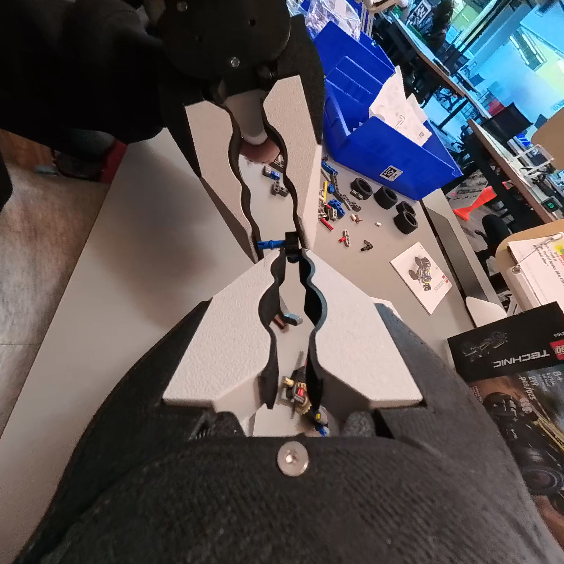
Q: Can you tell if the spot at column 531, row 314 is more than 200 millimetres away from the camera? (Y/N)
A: Y.
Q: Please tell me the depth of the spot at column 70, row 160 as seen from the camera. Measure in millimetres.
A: 317 millimetres from the camera.
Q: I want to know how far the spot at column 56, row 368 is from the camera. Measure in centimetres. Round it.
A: Depth: 17 centimetres.
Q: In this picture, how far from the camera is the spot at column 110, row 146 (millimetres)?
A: 300 millimetres.
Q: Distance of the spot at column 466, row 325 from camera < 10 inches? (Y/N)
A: N.
